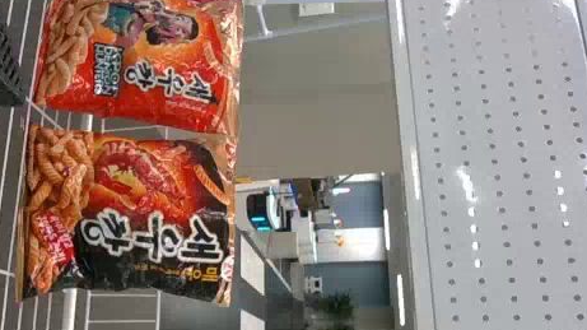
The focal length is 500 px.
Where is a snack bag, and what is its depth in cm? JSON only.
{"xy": [124, 213], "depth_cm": 45.4}
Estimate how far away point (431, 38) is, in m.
0.51
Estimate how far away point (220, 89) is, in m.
0.53
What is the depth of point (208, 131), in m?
0.53
